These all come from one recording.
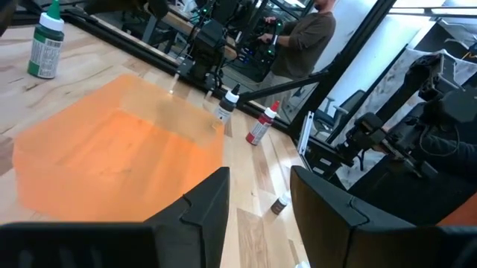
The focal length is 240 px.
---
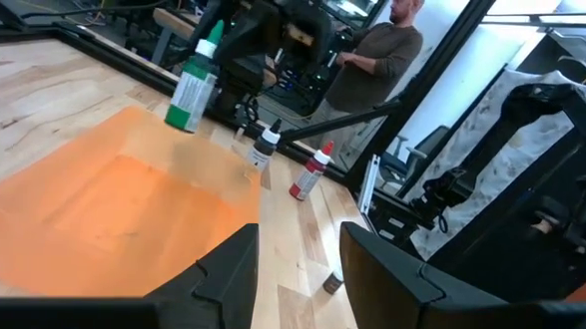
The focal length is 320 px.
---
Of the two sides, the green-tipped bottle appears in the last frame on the left.
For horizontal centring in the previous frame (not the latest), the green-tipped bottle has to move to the right.
